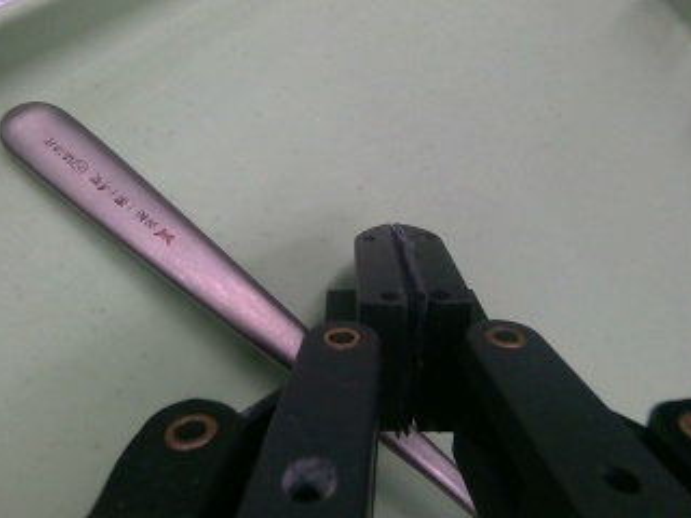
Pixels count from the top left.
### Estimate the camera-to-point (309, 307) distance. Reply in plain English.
The depth of point (309, 307) is 103 mm.

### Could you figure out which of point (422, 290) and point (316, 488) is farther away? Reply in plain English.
Between point (422, 290) and point (316, 488), the greater distance from the camera belongs to point (422, 290).

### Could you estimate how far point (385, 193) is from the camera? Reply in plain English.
Point (385, 193) lies at roughly 122 mm from the camera.

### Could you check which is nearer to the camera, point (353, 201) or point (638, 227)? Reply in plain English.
Comparing point (353, 201) and point (638, 227), the smaller distance from the camera belongs to point (353, 201).

